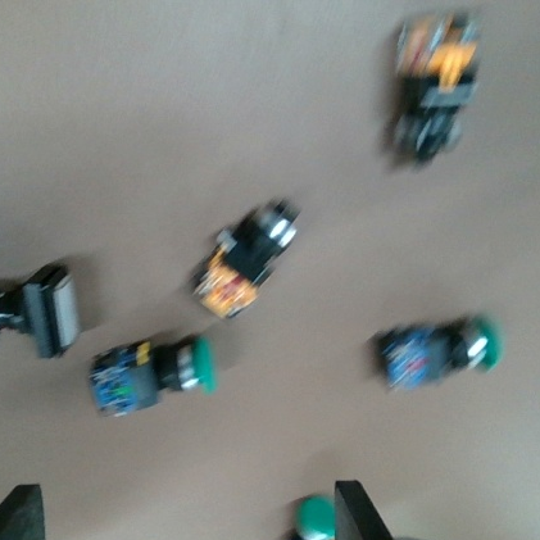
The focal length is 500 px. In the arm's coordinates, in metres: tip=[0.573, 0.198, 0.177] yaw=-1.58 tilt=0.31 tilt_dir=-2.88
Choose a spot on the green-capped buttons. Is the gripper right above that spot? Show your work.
Green-capped buttons: pixel (149, 372)
Spot straight below the gripper: (178, 291)
Gap right in the picture ≈ -0.022 m
Gap up in the picture ≈ -0.043 m
Picture right, in the arm's axes = (cos(yaw), sin(yaw)) = (cos(-1.58), sin(-1.58)) = (-0.009, -1.000)
Picture up, in the arm's axes = (-sin(yaw), cos(yaw)) = (1.000, -0.009)
Move = gap right × picture right + gap up × picture up = -0.022 × (-0.009, -1.000) + (-0.043) × (1.000, -0.009) = (-0.043, 0.022) m
Target = tip + move = (0.573, 0.198) + (-0.043, 0.022) = (0.530, 0.220) m
Distance to move = √((-0.043)² + 0.022²) = 0.048 m
Lined up (within 0.02 m)? 0.048 ≥ 0.02, so no
